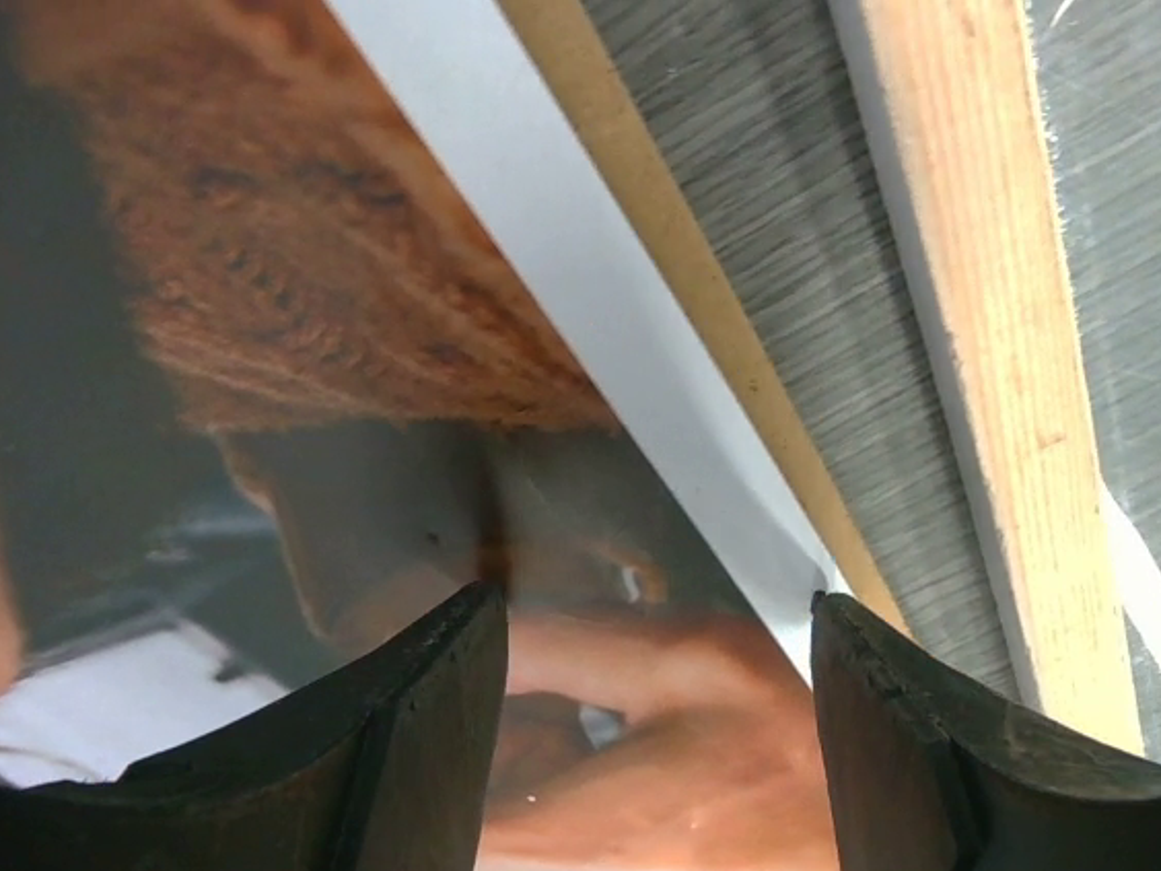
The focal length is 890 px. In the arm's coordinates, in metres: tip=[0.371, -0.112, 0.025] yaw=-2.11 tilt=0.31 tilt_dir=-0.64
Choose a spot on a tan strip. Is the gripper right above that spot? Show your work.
Tan strip: pixel (589, 99)
Spot straight below the gripper: (655, 591)
Offset right in the image ≈ -0.008 m
Offset up in the image ≈ 0.079 m
Image right, in the arm's axes = (cos(yaw), sin(yaw)) = (cos(-2.11), sin(-2.11)) = (-0.513, -0.858)
Image up, in the arm's axes = (-sin(yaw), cos(yaw)) = (0.858, -0.513)
Move = offset right × image right + offset up × image up = -0.008 × (-0.513, -0.858) + 0.079 × (0.858, -0.513) = (0.072, -0.034) m
Target = tip + move = (0.371, -0.112) + (0.072, -0.034) = (0.443, -0.146) m
Length of the move = √(0.072² + (-0.034)²) = 0.080 m
Lined up (within 0.02 m)? 0.080 ≥ 0.02, so no
